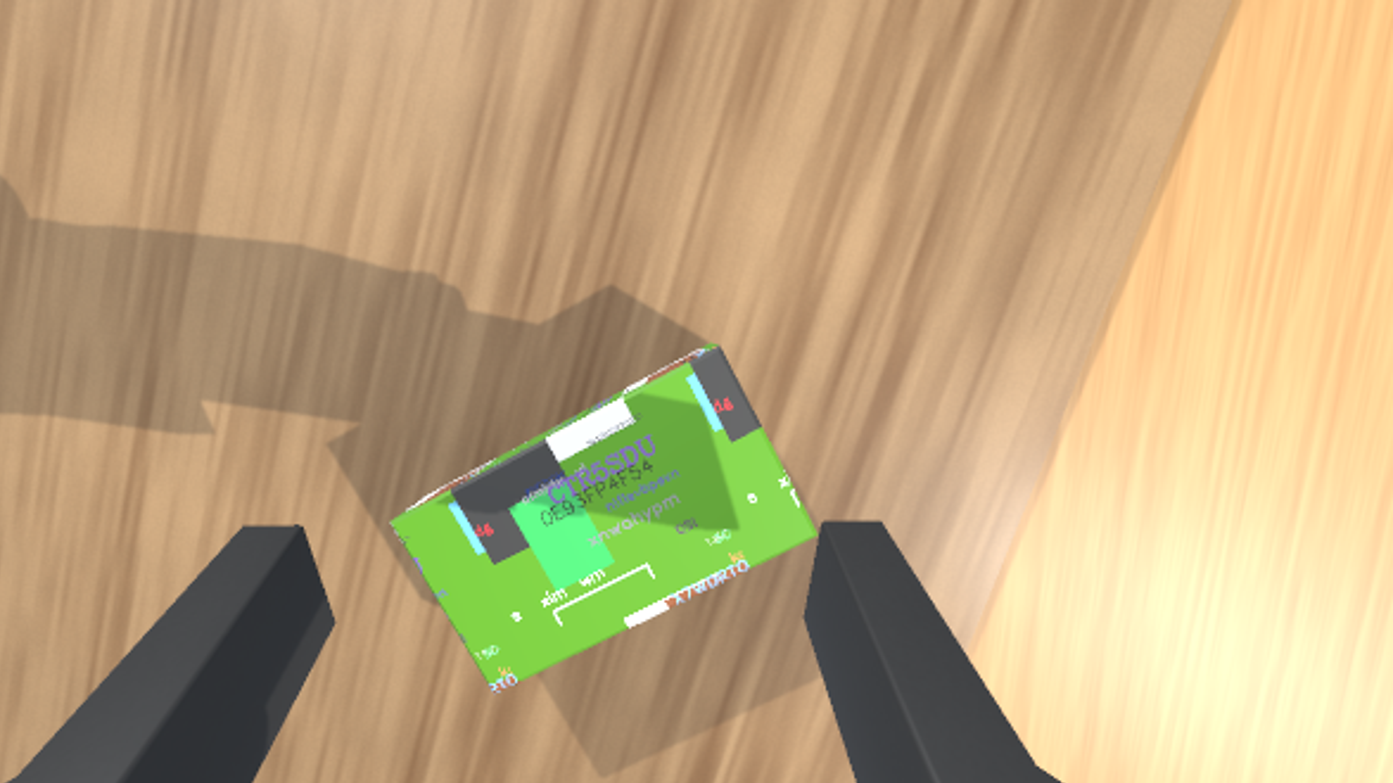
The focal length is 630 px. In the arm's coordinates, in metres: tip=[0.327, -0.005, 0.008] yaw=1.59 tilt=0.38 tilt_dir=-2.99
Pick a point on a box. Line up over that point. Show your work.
Box: at (606, 520)
Going straight down, the gripper lands at: (584, 528)
Error right in the image ≈ 0.004 m
Error up in the image ≈ 0.001 m
Image right, in the arm's axes = (cos(yaw), sin(yaw)) = (cos(1.59), sin(1.59)) = (-0.019, 1.000)
Image up, in the arm's axes = (-sin(yaw), cos(yaw)) = (-1.000, -0.019)
Move = error right × image right + error up × image up = 0.004 × (-0.019, 1.000) + 0.001 × (-1.000, -0.019) = (-0.001, 0.004) m
Target = tip + move = (0.327, -0.005) + (-0.001, 0.004) = (0.326, -0.001) m
Distance to move = √((-0.001)² + 0.004²) = 0.004 m
Lined up to begin with (within 0.02 m)? 0.004 < 0.02, so yes
